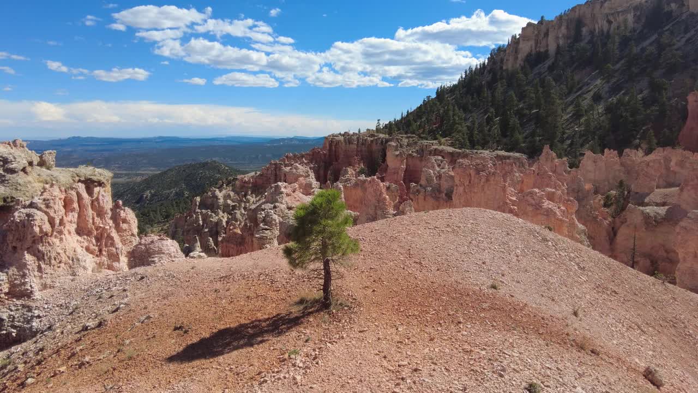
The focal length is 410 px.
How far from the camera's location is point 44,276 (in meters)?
13.8

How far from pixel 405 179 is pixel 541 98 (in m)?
38.7

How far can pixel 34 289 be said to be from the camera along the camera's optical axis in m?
13.4

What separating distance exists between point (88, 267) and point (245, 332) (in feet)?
27.1

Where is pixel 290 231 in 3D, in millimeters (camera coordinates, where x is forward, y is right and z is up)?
(11781, -1679, -1007)

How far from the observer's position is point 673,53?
64812mm

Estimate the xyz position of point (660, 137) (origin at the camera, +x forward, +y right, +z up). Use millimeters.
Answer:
(53094, 40215, 7565)

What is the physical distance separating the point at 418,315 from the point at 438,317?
20.0 inches

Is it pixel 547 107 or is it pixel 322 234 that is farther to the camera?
pixel 547 107

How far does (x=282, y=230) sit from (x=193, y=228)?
2216cm

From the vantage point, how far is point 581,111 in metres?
66.5

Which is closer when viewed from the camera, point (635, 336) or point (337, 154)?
point (635, 336)

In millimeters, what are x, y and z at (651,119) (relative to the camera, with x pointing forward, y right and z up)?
(56125, 41247, 10451)

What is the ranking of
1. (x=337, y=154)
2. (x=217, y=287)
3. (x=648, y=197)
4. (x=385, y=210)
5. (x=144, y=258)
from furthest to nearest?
1. (x=337, y=154)
2. (x=648, y=197)
3. (x=385, y=210)
4. (x=144, y=258)
5. (x=217, y=287)

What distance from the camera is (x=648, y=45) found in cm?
7700

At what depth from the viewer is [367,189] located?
87.9ft

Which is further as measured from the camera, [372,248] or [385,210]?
[385,210]

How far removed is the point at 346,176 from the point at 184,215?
21558mm

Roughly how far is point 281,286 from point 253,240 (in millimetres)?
9073

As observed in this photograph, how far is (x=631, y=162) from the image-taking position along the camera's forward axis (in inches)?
1545

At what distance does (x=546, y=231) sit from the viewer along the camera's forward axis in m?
16.4

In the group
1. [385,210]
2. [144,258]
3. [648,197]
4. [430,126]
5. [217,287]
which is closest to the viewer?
[217,287]

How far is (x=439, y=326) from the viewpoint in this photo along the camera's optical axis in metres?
10.4
